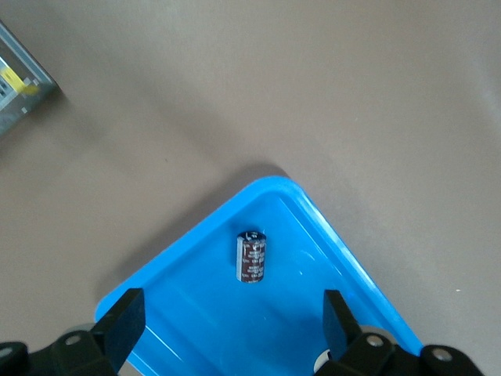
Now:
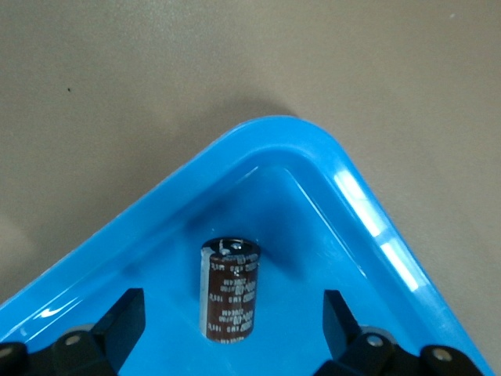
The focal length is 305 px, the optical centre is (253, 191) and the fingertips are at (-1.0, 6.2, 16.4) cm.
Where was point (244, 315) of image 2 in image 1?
[259, 269]
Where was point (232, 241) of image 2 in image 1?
[252, 233]
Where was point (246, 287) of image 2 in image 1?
[260, 255]
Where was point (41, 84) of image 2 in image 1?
[151, 157]
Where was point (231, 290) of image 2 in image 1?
[253, 256]
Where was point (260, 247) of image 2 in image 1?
[265, 236]
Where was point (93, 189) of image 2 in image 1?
[180, 210]
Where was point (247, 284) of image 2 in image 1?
[260, 253]
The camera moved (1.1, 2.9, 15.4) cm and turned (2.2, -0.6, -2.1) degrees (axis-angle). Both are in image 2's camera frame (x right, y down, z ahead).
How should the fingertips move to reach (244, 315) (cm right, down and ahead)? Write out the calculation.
In image 1: (259, 269)
Lens distortion: small
With the camera's turn undone = (259, 269) rotated by (-2.2, 0.6, 2.1) degrees = (259, 282)
Disparity in y = 282 - 315 = -33 px
Pixels from centre = 282 - 191 = 91 px
Depth = (focal length × move down - pixels from centre × move ahead) / disparity = (305 × 2.9 - 91 × 15.4) / (-33) = (884.5 - 1401.4) / (-33) = -516.9 / (-33) = 15.7 cm
Right of the camera = (x - centre x) × depth / focal length = (244 - 253) × 15.7 / 305 = -0.5 cm
Down from the camera = (y - centre y) × depth / focal length = (315 - 191) × 15.7 / 305 = 6.4 cm
Offset = (right, down, depth) - fingertips = (-0.5, 6.4, 15.7) - (-1.0, 6.2, 16.4) = (0.5, 0.2, -0.7) cm
Is that point where the fingertips would close? yes
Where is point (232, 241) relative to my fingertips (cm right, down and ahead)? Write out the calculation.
In image 1: (252, 233)
Lens distortion: small
With the camera's turn undone = (252, 233) rotated by (-2.2, 0.6, 2.1) degrees = (253, 245)
Disparity in x = 253 - 232 = 21 px
Pixels from centre = 253 - 253 = 0 px
Depth = (focal length × move right - pixels from centre × move ahead) / disparity = (305 × 1.1 - 0 × 15.4) / 21 = (335.5 - 0) / 21 = 335.5 / 21 = 16.0 cm
Right of the camera = (x - centre x) × depth / focal length = (232 - 253) × 16.0 / 305 = -1.1 cm
Down from the camera = (y - centre y) × depth / focal length = (241 - 191) × 16.0 / 305 = 2.6 cm
Offset = (right, down, depth) - fingertips = (-1.1, 2.6, 16.0) - (-1.0, 6.2, 16.4) = (-0.1, -3.6, -0.4) cm
Is that point where the fingertips would close? no
